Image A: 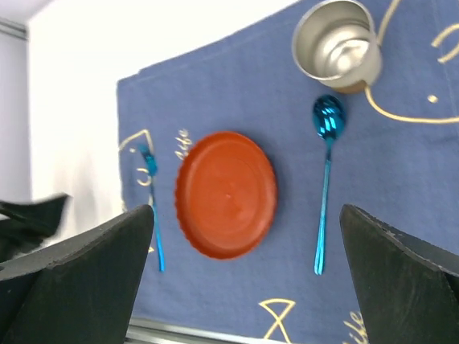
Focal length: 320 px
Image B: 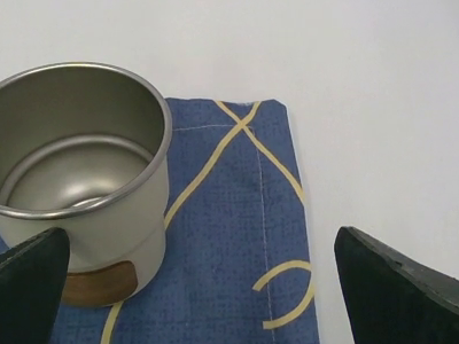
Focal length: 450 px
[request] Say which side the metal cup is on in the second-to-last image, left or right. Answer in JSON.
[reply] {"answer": "right"}
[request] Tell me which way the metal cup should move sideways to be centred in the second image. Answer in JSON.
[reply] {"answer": "right"}
